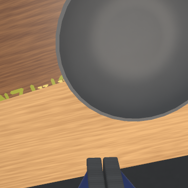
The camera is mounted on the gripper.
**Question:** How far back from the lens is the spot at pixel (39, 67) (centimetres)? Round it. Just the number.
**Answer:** 22

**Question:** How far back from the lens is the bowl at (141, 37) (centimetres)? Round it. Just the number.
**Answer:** 21

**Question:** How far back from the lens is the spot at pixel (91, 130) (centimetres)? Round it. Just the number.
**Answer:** 25

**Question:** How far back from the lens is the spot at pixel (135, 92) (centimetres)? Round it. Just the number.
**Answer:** 22

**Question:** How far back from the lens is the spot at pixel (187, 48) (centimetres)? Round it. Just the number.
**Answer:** 21

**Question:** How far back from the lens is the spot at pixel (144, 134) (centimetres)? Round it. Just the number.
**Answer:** 26

